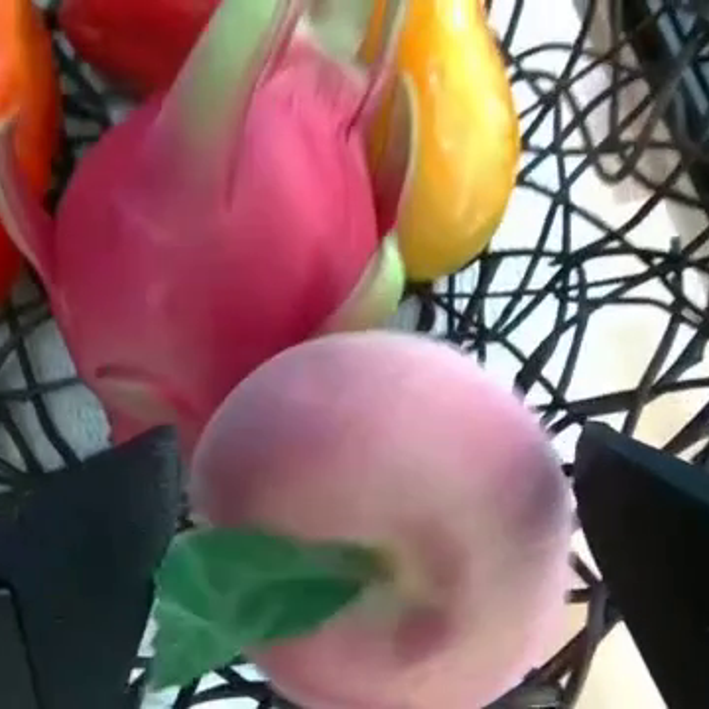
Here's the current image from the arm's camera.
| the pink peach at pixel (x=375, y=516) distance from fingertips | 1.1 centimetres |
